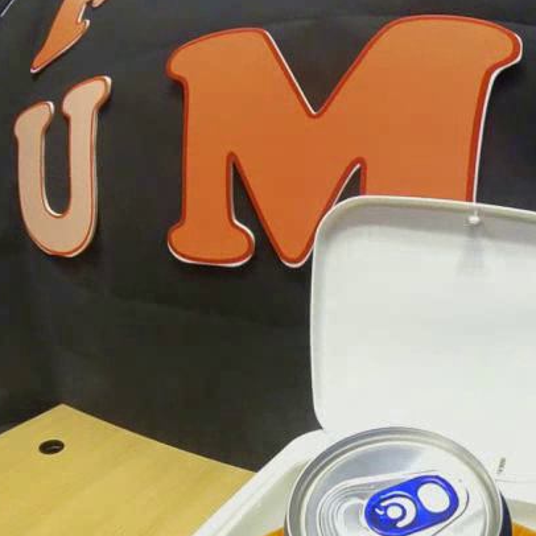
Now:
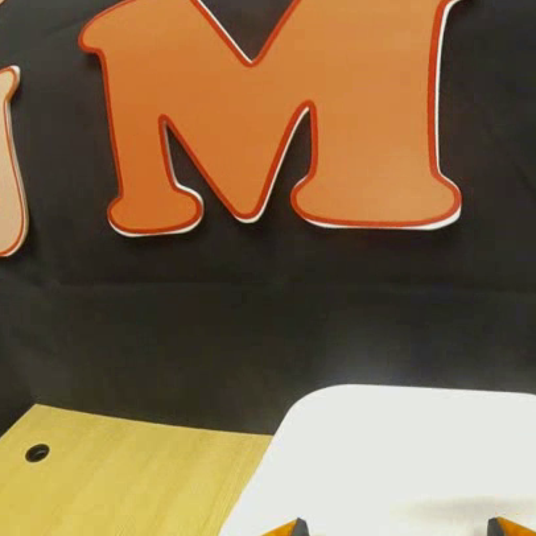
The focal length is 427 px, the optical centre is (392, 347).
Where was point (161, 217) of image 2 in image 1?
[216, 248]
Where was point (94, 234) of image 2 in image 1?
[152, 253]
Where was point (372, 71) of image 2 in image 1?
[421, 136]
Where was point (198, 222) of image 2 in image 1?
[248, 259]
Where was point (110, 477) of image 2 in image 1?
[113, 484]
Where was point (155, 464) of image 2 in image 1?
[160, 482]
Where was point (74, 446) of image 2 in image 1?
[89, 449]
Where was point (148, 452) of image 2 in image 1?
[157, 470]
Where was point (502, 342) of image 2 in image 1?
hidden
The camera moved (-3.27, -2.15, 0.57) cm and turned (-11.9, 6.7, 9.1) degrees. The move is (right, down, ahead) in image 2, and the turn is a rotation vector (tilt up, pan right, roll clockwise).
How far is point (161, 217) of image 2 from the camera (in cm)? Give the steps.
Match in image 1: (216, 248)
Lens distortion: too large to triangulate
Estimated depth ≈ 36.3 cm
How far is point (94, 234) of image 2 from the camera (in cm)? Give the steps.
Match in image 1: (152, 253)
Lens distortion: too large to triangulate
Estimated depth ≈ 37.9 cm
